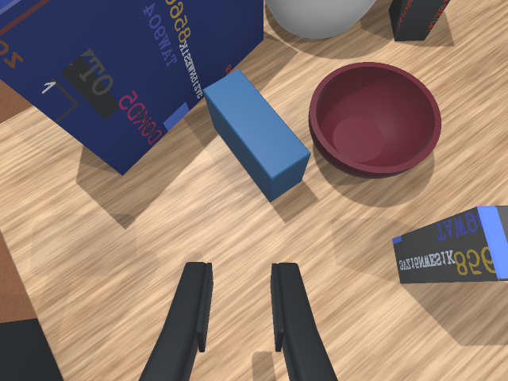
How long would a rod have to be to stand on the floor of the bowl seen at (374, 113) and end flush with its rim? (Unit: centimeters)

approx. 3.4 centimetres

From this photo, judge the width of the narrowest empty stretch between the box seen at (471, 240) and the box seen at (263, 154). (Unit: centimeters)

approx. 7.5 centimetres

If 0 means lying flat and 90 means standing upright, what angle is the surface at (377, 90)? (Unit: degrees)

approx. 62°

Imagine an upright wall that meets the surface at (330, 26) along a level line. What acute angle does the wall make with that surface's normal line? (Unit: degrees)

approx. 71°

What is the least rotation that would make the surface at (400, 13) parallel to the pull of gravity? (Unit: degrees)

approx. 0°

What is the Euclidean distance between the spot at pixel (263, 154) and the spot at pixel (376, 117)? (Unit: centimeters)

approx. 11.3 centimetres

